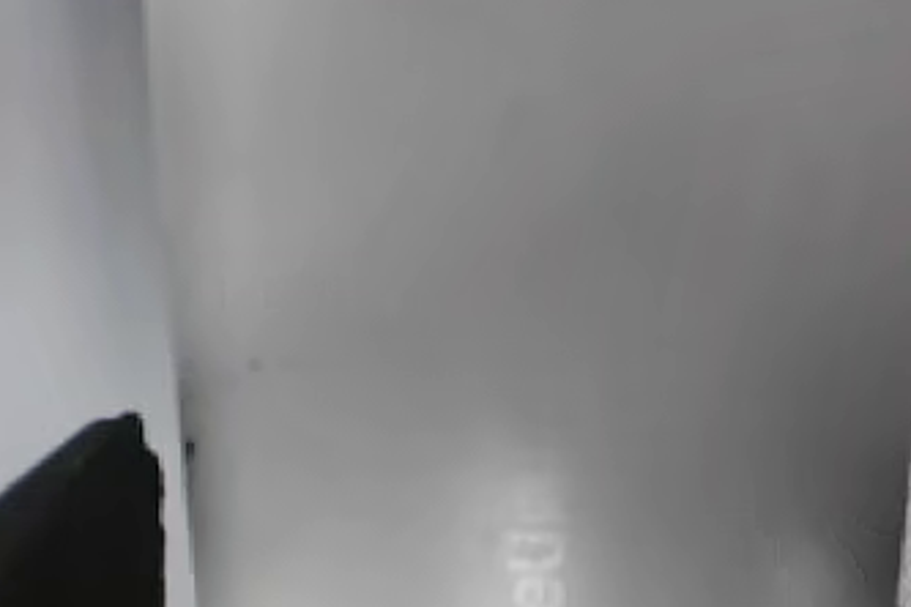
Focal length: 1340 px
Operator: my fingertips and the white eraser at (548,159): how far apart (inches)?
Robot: Roughly 1.3 inches.
